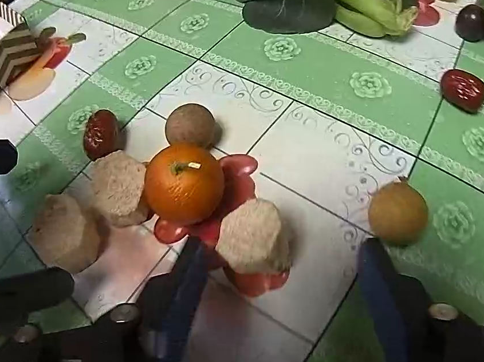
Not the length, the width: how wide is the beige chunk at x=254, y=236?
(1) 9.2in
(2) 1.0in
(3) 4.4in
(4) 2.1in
(2) 1.0in
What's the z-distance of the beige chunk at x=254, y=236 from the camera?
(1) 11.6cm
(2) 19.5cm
(1) 11.6cm
